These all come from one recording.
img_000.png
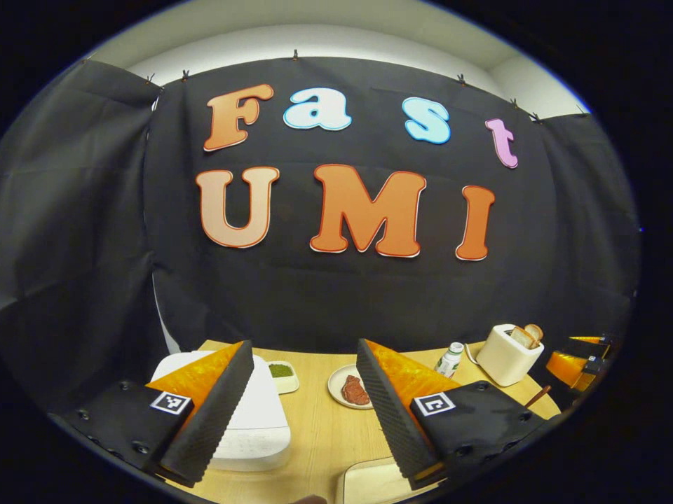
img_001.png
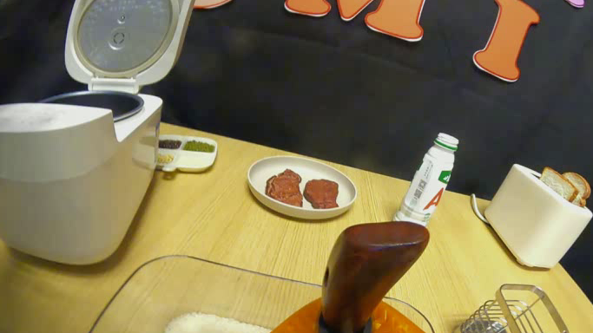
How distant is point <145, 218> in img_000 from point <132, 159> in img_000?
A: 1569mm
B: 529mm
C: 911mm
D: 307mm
D
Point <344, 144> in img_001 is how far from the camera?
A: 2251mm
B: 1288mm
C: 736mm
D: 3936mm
C
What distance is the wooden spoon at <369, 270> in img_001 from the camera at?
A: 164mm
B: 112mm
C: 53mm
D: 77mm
D
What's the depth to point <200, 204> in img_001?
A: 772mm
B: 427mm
B
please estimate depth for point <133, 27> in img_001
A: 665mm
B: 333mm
B
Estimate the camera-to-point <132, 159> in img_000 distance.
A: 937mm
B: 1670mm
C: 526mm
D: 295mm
C
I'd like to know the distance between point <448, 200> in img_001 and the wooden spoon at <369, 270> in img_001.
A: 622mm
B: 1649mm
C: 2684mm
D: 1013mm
A
